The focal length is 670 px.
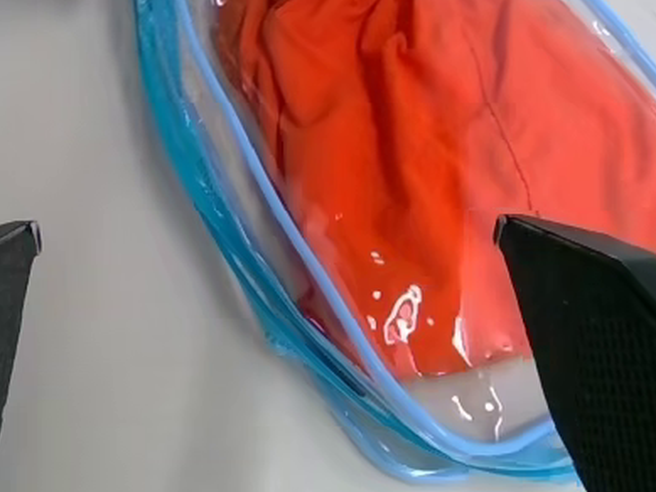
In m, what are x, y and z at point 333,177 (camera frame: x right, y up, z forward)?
(0.001, 0.022, 0.214)

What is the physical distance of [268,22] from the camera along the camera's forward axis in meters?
0.240

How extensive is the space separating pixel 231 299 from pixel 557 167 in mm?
120

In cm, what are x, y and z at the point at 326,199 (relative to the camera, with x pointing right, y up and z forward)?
(-0.1, 1.5, 21.1)

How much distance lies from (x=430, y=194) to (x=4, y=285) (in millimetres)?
148

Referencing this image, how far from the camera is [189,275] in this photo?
22.5 cm

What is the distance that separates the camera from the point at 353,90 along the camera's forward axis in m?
0.233

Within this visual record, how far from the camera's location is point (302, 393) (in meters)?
0.215

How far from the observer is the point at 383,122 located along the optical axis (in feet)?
0.742

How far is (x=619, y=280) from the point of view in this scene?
7.7 cm

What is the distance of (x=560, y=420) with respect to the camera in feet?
0.298

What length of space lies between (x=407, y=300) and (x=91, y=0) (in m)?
0.191

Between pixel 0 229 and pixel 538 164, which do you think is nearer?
pixel 0 229

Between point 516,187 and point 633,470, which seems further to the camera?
point 516,187

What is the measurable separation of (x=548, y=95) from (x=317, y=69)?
0.280ft

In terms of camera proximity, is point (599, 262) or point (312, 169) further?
point (312, 169)

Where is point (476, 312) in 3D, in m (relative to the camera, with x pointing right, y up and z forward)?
(0.043, -0.019, 0.203)

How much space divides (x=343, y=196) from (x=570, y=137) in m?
0.091

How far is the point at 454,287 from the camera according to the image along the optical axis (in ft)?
0.661

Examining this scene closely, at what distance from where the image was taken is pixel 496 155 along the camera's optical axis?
0.228 metres

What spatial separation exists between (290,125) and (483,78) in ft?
0.242
